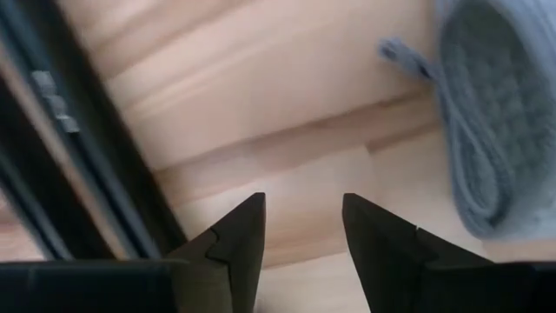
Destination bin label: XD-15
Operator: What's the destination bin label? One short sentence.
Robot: The destination bin label is XD-15.
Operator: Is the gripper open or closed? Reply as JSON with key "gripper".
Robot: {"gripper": "open"}
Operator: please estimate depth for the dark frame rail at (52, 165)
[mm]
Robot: 153 mm
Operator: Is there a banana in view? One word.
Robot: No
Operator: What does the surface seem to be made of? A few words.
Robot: Light-coloured wood
